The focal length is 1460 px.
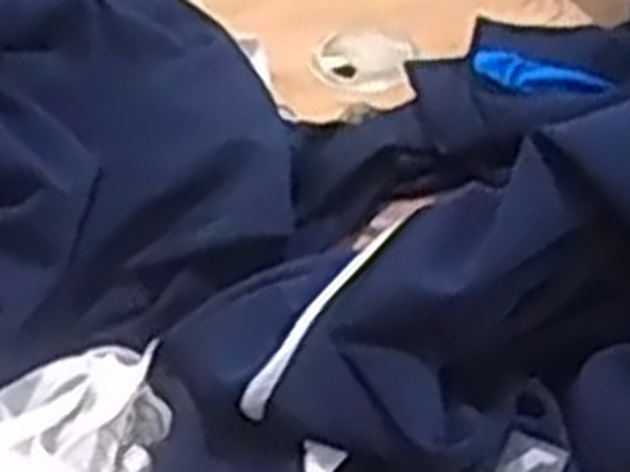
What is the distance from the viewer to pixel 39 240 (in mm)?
633

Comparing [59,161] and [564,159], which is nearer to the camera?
[564,159]

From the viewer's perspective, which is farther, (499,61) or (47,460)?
(499,61)

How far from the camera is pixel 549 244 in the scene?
58.4 centimetres

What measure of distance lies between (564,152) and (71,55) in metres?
0.254

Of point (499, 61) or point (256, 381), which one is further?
point (499, 61)

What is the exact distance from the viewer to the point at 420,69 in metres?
0.803

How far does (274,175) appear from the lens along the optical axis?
0.669m

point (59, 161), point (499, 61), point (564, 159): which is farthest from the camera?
point (499, 61)

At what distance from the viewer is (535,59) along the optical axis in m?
0.768

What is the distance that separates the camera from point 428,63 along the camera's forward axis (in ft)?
2.629

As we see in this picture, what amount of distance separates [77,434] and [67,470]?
0.016 meters

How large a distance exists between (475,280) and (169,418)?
147 millimetres

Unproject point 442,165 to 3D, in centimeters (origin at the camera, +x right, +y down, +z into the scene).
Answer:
(6.5, -3.6, 74.5)

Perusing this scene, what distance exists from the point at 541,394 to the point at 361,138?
8.11 inches

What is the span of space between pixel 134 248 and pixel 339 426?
14.2 centimetres

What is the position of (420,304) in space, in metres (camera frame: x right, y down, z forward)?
(0.042, 0.028, 0.586)

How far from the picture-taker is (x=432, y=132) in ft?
2.476

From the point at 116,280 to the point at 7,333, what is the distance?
6.1cm

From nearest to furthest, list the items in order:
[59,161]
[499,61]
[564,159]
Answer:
[564,159]
[59,161]
[499,61]

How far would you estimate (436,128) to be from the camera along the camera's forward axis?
2.488 ft

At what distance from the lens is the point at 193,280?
2.200 ft

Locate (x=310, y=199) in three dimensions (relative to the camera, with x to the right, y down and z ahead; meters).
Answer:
(-0.002, -0.017, 0.698)
